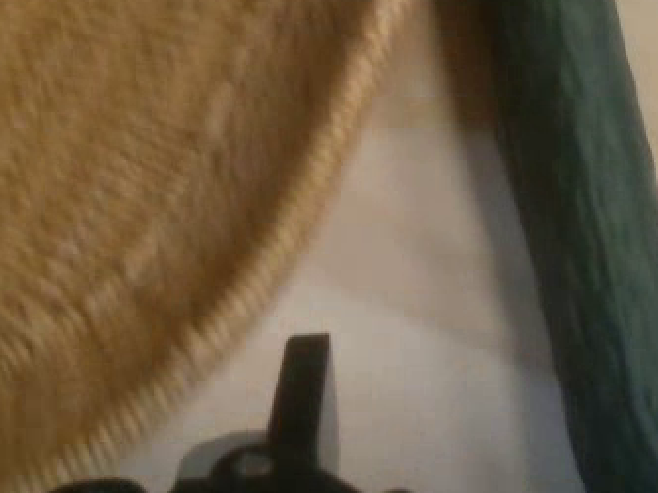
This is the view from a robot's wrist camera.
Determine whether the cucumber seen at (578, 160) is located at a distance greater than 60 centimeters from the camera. Nope
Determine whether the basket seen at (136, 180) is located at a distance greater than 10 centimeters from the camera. Yep
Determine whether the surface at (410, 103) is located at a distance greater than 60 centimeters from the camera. Nope
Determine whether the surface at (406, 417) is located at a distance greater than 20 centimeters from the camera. Yep
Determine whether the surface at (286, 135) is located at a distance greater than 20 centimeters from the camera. Yep
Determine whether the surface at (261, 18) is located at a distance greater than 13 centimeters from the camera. Yep
